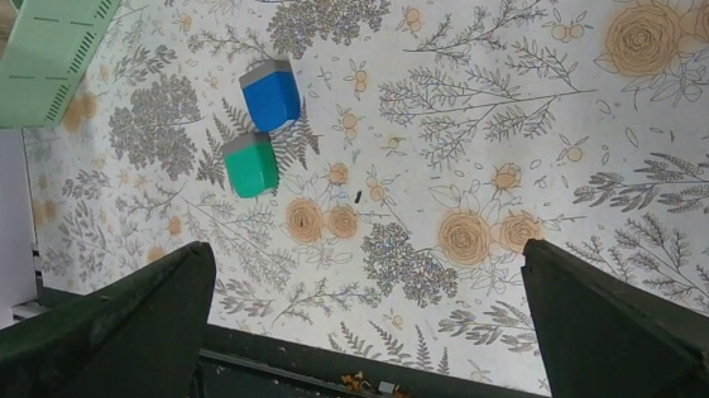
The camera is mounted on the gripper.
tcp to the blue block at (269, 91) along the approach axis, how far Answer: approx. 10.4 inches
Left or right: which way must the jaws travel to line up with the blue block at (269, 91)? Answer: left
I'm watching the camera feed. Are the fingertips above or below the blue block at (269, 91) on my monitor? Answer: below
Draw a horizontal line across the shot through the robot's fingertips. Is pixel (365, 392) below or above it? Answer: below
